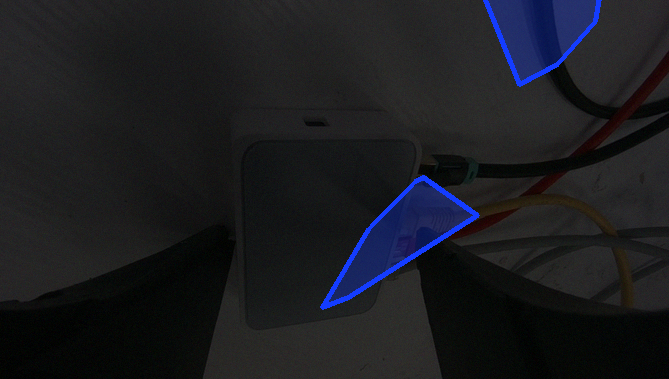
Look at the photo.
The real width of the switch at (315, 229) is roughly 0.066 m.
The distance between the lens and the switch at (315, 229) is 0.128 m.
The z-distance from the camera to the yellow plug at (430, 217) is 0.163 m.
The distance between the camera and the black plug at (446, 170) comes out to 0.153 m.
